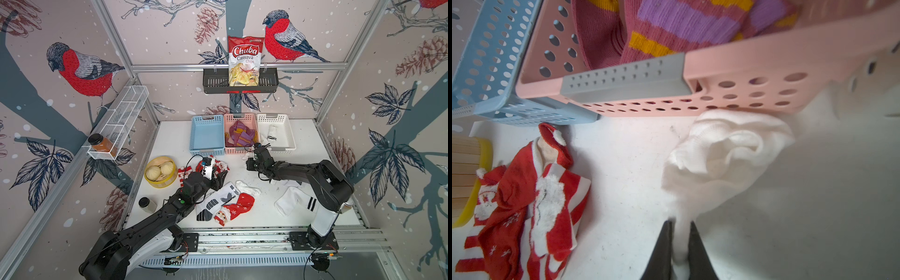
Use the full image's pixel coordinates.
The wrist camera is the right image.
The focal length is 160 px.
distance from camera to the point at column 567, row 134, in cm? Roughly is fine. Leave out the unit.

22

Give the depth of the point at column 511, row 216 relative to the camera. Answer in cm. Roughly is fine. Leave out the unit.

23

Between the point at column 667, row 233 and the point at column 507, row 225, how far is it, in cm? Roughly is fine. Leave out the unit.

27

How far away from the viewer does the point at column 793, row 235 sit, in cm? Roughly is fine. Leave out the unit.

10

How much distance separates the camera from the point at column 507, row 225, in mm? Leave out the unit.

215

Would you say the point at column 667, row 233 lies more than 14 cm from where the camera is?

No

